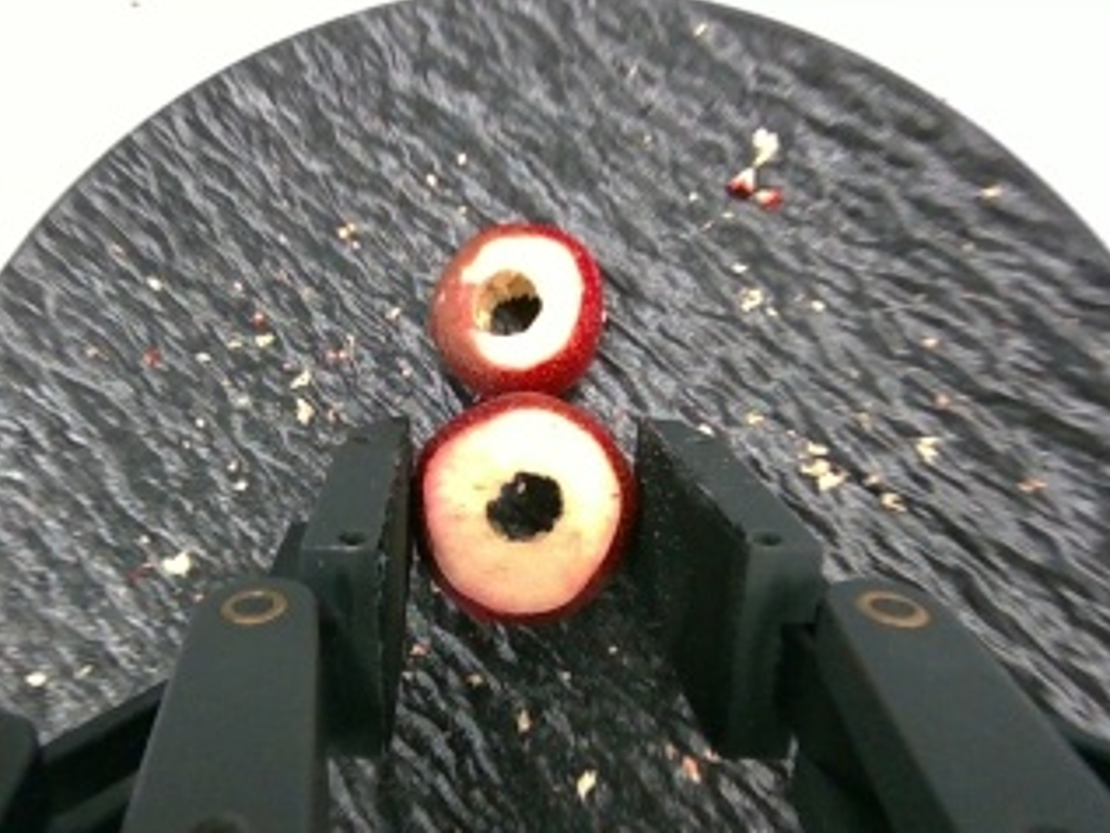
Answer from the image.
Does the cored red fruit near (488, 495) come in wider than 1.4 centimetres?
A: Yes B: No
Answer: A
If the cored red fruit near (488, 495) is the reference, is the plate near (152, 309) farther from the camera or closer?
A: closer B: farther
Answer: B
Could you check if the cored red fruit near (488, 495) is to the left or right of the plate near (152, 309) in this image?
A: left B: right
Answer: B
